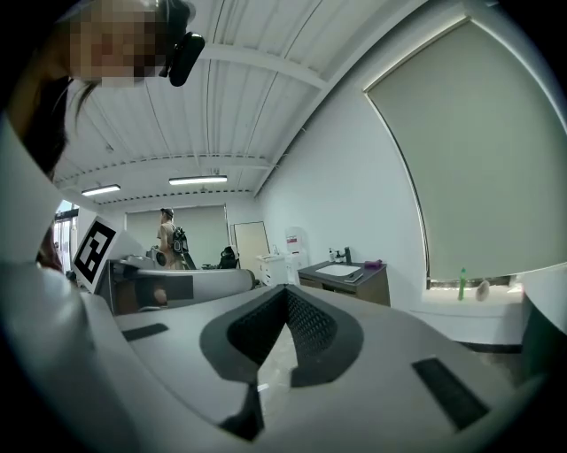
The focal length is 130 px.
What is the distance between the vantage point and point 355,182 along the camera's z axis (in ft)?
4.209

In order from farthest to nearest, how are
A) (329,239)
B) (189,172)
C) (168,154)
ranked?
(189,172) → (168,154) → (329,239)

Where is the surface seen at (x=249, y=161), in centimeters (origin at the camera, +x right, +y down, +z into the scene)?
(-77.0, -130.5, 269.8)

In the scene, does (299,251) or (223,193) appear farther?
(223,193)

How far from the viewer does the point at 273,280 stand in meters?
2.654

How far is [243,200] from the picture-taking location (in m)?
4.406

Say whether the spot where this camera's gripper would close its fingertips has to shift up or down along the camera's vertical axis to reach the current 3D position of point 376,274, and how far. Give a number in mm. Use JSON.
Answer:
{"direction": "down", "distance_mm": 381}

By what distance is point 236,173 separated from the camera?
3272 mm

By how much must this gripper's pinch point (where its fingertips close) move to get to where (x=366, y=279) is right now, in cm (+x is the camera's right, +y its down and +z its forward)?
(60.9, 37.3, 75.6)

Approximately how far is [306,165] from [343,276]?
1623 millimetres

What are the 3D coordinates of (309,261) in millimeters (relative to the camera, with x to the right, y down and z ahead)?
(401, 649, 2124)

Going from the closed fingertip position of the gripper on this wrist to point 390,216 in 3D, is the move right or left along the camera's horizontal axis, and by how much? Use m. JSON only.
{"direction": "right", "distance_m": 0.928}

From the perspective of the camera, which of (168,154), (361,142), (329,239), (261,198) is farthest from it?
(261,198)

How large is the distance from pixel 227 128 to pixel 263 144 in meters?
0.777

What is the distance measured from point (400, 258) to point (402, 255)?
0.119ft

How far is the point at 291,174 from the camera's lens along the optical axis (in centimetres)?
239.3

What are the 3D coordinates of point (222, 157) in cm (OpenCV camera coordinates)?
(-129.0, -134.6, 247.7)

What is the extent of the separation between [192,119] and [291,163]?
176.1cm

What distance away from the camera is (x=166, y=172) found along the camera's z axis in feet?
8.004

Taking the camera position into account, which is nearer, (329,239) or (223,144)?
(329,239)

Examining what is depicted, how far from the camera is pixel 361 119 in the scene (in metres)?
1.075

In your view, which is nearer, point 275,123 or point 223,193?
point 275,123

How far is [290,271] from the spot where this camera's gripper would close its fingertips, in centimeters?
218.0

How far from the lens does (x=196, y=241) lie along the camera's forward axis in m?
3.766

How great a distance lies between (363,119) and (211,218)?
449.3cm

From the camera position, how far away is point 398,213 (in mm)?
934

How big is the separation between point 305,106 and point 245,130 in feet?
3.373
